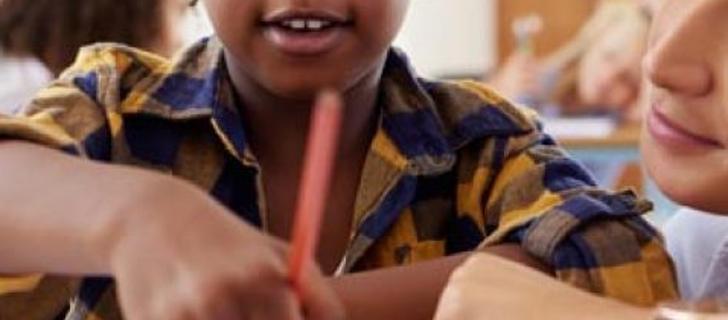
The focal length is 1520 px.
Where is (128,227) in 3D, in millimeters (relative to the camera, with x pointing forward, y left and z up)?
(691, 106, -31)

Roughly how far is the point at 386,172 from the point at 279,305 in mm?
500

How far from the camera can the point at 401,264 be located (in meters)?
1.11

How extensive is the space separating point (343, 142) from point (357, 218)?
3.0 inches

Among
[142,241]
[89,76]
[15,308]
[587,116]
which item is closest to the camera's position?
[142,241]

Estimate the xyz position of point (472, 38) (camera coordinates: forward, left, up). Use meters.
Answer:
(7.29, -0.53, 0.58)

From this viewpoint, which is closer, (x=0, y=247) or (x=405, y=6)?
(x=0, y=247)

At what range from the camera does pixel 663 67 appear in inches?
33.7

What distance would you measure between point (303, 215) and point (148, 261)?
11 cm

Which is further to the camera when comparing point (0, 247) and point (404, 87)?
point (404, 87)

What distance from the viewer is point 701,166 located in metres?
0.87

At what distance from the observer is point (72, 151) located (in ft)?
2.75

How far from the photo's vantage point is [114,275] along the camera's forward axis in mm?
692

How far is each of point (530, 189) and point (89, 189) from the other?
0.42m

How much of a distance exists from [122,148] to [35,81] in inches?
82.5

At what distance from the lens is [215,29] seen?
1107 millimetres

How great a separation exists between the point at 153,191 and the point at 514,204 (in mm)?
419

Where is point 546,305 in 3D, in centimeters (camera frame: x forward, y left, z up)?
(78, -9, -7)

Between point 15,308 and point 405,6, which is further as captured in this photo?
point 405,6

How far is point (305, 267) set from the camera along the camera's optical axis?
646mm

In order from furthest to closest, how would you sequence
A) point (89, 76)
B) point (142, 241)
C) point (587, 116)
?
point (587, 116) > point (89, 76) > point (142, 241)

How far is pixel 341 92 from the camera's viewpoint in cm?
114

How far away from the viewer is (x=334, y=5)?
1059mm
